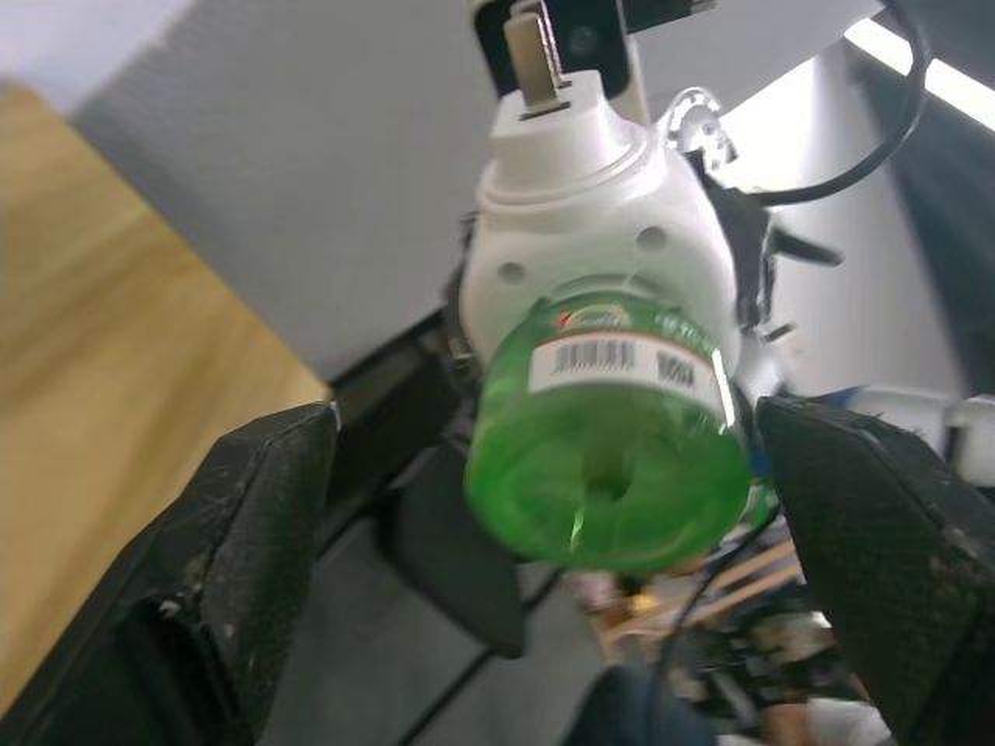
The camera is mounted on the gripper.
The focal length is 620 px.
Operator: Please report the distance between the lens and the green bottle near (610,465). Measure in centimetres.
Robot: 9 centimetres
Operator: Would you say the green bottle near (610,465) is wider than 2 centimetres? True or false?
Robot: True
